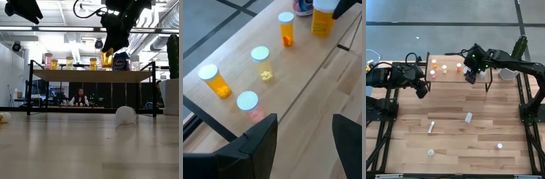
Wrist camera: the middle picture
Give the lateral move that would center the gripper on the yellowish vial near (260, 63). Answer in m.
left: 0.059 metres
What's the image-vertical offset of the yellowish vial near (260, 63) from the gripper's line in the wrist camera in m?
up: 0.013 metres
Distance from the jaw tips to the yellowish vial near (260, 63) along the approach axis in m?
approximately 0.149 metres
